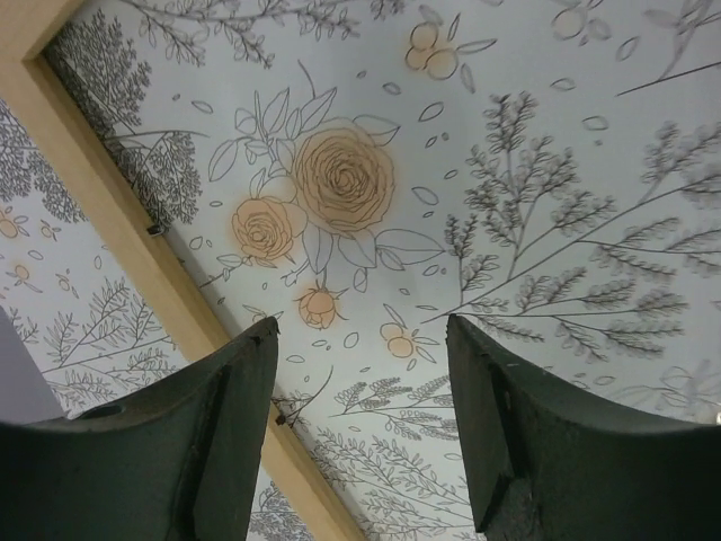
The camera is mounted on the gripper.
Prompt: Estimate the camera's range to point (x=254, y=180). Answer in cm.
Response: 17.0 centimetres.

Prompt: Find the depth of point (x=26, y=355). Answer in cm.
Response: 25.6 centimetres.

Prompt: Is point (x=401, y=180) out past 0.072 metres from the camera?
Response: Yes.

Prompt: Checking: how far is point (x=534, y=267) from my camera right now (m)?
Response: 0.155 metres.

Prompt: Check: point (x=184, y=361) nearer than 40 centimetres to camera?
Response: Yes.

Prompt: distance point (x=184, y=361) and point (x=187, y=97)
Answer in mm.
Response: 127 millimetres.

